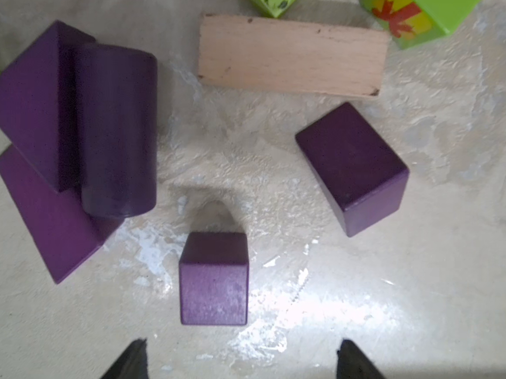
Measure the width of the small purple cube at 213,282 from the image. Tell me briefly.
Best guess: 2.9 centimeters.
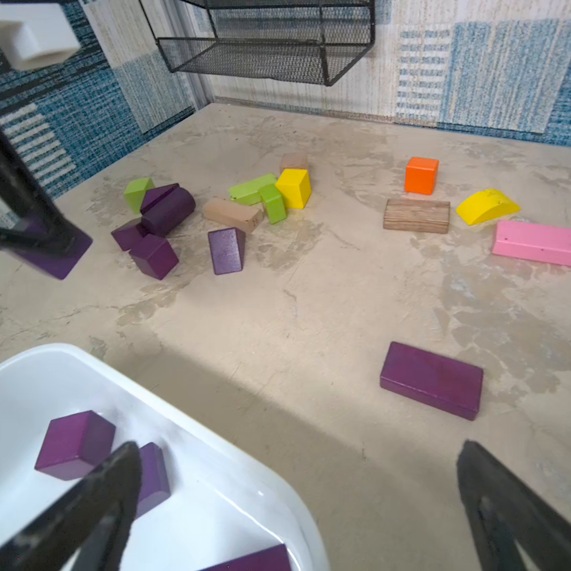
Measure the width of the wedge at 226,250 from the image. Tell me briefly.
Best guess: 3.4 centimeters.
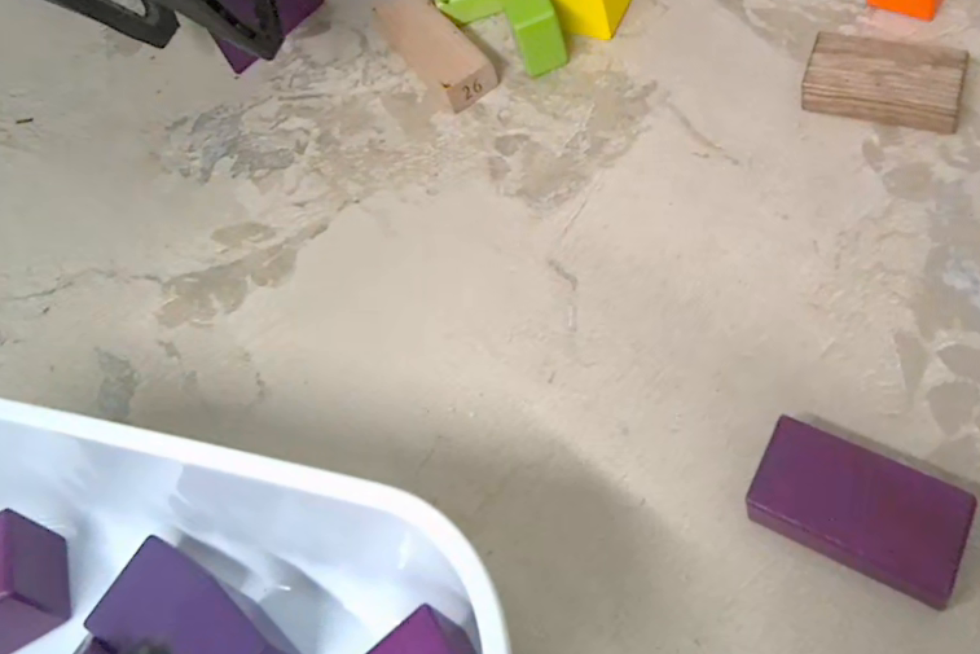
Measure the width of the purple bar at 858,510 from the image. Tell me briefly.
Best guess: 3.3 centimeters.
